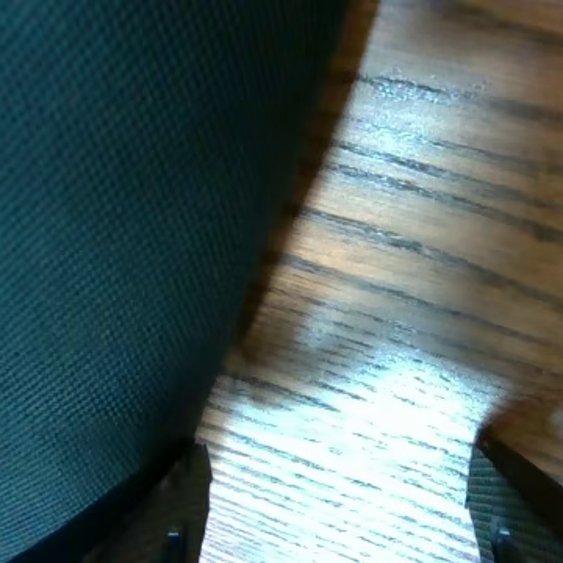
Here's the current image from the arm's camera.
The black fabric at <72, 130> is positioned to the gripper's left.
